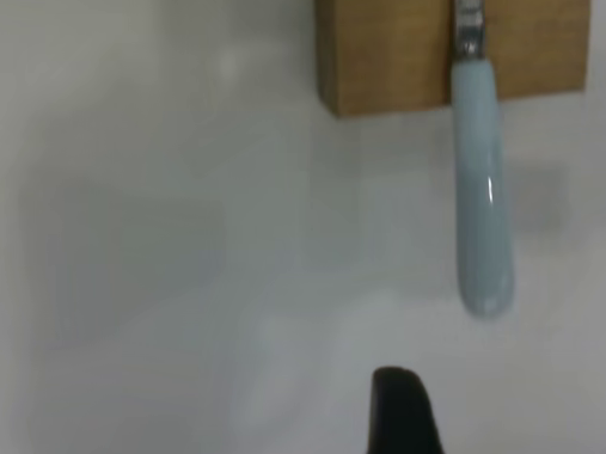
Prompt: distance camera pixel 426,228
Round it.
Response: 9 in

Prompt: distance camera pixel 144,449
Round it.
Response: 10 in

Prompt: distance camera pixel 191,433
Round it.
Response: 10 in

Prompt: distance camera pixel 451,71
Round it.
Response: 7 in

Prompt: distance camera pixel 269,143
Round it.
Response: 9 in

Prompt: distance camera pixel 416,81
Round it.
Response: 7 in

